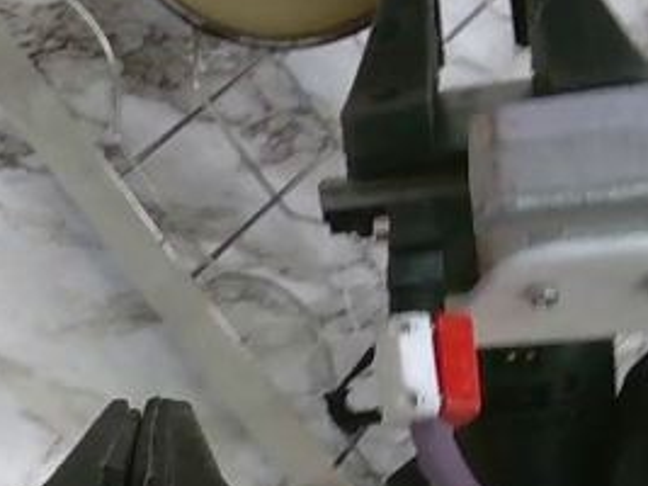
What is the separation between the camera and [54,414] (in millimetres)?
314

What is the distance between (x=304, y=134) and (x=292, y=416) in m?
0.129

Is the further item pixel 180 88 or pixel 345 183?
pixel 180 88

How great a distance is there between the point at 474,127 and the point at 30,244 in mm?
193

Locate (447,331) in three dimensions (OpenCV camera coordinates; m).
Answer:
(0.022, 0.016, 0.174)

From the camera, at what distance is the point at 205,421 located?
34.9 cm

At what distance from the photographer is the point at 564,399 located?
24.8cm

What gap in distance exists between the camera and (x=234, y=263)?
1.223 ft

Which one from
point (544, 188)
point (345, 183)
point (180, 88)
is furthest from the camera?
point (180, 88)

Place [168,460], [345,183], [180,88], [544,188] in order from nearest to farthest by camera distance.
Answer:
[168,460]
[544,188]
[345,183]
[180,88]

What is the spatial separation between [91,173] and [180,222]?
6.5cm

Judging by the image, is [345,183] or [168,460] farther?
[345,183]

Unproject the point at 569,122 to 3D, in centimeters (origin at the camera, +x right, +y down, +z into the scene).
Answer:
(4.2, -2.1, 17.5)

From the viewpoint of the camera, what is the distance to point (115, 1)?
364mm

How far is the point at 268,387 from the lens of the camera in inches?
13.18

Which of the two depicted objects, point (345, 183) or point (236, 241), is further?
point (236, 241)

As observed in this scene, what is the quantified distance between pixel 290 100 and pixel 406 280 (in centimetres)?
23.7

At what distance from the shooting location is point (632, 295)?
17.6cm

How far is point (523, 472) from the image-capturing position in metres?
0.252

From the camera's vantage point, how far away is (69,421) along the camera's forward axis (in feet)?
1.041

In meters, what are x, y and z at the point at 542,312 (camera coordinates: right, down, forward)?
(0.039, 0.013, 0.179)

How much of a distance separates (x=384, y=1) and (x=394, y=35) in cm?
1.4

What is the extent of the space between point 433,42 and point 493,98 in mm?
39
